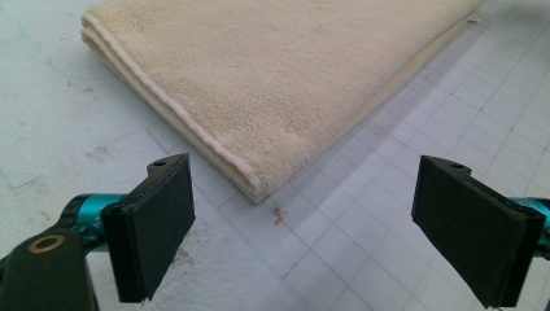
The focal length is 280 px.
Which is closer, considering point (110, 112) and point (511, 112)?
point (110, 112)

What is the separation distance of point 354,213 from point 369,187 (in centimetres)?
2.0

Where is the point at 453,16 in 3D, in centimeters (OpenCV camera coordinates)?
(15.7, -12.3, 24.7)

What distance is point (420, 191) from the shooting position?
0.320 ft

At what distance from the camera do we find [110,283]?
120 millimetres

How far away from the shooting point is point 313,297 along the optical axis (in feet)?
0.418

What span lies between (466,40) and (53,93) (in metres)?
0.355

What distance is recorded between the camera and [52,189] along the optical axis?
144 mm

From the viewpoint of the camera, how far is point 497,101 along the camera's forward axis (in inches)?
8.89

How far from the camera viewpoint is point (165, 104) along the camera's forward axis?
0.532ft

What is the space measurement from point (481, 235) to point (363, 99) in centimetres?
11.8

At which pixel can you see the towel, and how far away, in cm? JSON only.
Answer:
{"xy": [279, 71], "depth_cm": 17.8}

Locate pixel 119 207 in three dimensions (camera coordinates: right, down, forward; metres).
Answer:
(-0.036, 0.012, 0.066)

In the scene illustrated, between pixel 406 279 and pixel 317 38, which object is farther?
pixel 317 38

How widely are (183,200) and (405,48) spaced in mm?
189

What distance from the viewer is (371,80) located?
18.1cm

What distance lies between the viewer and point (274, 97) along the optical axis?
166 millimetres

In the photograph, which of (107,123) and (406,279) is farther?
(107,123)
